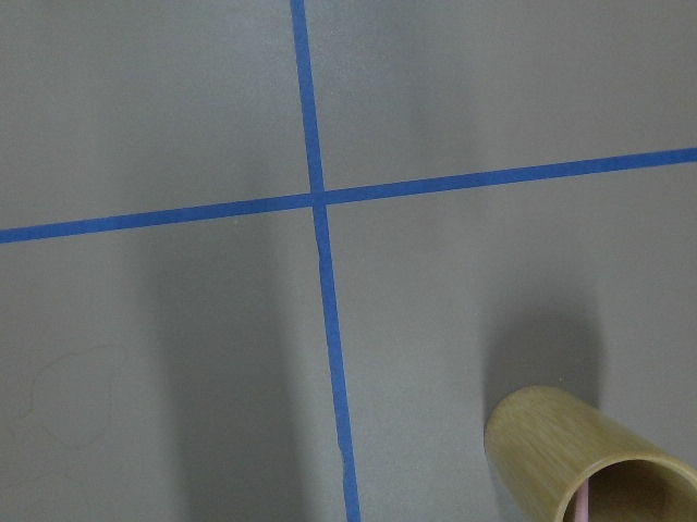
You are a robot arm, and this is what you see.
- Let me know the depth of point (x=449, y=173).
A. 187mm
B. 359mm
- B. 359mm
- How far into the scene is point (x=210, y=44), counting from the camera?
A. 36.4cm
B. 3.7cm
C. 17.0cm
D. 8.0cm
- A. 36.4cm
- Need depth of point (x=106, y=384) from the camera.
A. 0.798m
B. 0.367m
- B. 0.367m
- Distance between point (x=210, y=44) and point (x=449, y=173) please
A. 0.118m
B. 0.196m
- B. 0.196m
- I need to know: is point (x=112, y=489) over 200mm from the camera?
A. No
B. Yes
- B. Yes
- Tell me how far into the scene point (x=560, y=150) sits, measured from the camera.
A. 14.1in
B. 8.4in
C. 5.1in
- A. 14.1in
